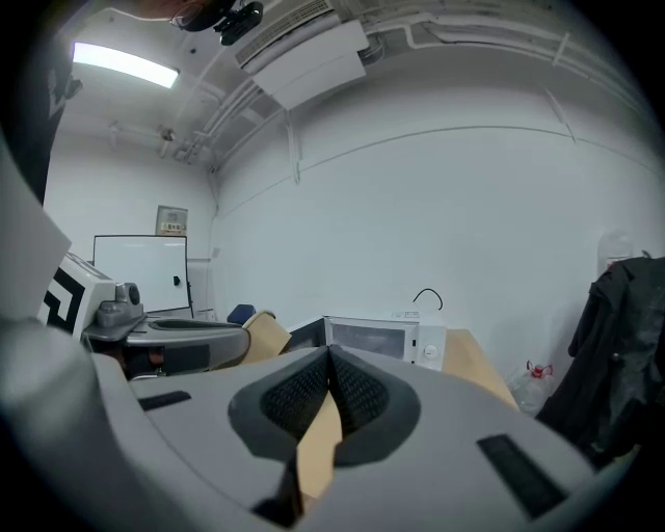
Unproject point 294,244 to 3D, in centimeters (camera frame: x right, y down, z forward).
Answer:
(-33.0, -18.5, 133.1)

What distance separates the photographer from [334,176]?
1149 millimetres

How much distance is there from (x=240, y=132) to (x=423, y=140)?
2.154 m

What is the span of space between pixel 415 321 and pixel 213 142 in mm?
2863

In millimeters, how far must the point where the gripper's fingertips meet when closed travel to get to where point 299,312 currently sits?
1292

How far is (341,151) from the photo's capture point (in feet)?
3.671

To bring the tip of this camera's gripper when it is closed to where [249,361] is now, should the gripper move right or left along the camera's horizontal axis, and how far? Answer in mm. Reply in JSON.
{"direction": "left", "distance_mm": 77}

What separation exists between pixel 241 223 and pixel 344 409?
208.1cm

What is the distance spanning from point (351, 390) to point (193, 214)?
9.262ft

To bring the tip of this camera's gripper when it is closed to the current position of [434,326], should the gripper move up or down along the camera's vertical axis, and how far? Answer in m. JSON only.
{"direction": "down", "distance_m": 0.117}

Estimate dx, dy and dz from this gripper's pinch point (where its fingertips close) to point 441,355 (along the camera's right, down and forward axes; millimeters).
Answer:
(318, 205, 255)

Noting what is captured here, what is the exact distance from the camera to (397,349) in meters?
0.589

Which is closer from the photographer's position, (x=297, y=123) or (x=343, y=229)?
(x=343, y=229)

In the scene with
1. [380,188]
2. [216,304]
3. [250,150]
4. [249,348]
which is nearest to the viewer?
[249,348]

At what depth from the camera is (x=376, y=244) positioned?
1014 millimetres

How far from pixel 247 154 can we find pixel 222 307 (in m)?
2.176

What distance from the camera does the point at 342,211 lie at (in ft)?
3.677

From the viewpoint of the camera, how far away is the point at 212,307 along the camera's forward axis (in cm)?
197.4

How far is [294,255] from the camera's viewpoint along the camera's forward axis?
4.373 ft

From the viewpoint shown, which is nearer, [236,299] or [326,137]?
[326,137]

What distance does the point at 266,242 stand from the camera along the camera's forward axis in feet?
4.932

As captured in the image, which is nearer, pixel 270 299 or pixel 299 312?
pixel 299 312

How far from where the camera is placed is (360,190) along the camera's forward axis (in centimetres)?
105.7

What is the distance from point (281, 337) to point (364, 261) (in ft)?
3.090

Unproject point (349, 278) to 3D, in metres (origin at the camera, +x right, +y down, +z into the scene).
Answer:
(0.121, 0.092, 1.105)

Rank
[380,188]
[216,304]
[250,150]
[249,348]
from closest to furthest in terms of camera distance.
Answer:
1. [249,348]
2. [380,188]
3. [250,150]
4. [216,304]

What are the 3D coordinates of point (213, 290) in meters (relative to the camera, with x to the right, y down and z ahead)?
(-1.799, 0.369, 2.027)
